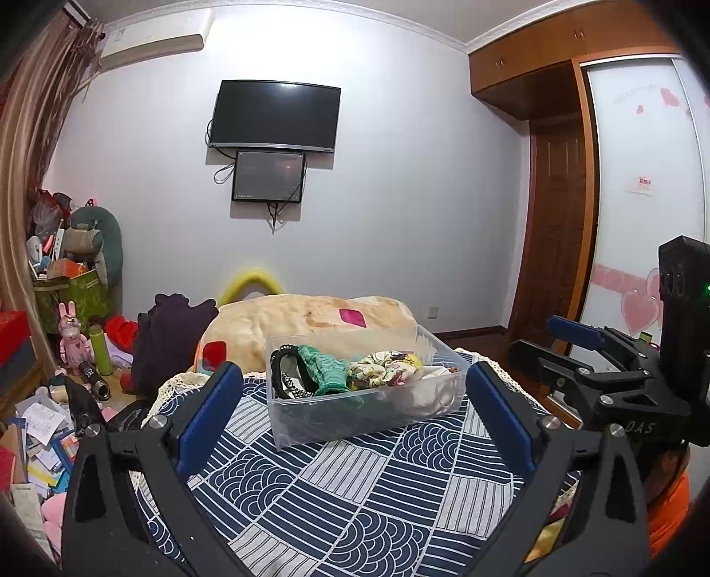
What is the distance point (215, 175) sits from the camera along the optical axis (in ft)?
4.318

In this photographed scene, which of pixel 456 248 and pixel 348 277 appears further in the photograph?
pixel 456 248

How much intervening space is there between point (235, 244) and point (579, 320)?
195.7 cm

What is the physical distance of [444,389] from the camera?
0.311 metres

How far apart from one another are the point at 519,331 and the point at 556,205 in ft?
3.752

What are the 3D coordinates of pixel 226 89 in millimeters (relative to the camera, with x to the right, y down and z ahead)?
(-732, -1122, 1122)

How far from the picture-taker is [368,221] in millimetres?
1678

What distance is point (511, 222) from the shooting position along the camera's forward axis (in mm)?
2072

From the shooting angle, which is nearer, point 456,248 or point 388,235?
point 388,235

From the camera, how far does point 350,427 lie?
282 millimetres

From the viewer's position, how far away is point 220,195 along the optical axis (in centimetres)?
135.8

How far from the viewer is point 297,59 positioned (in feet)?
4.060

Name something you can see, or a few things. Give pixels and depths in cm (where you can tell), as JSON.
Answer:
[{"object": "beige quilt", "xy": [310, 320], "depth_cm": 81.4}, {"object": "floral cloth", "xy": [381, 365], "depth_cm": 30.8}, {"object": "dark purple cloth", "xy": [168, 337], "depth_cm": 62.7}, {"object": "black band", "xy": [284, 377]}, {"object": "blue patterned cloth", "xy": [355, 488], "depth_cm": 21.9}, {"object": "clear plastic bin", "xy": [310, 415]}]

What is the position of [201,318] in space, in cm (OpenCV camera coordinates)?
(-48.5, 10.0, 75.6)

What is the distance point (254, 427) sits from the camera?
11.53 inches

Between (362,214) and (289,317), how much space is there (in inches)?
40.88

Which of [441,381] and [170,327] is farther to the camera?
[170,327]

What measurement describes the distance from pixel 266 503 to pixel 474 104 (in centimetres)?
246.1
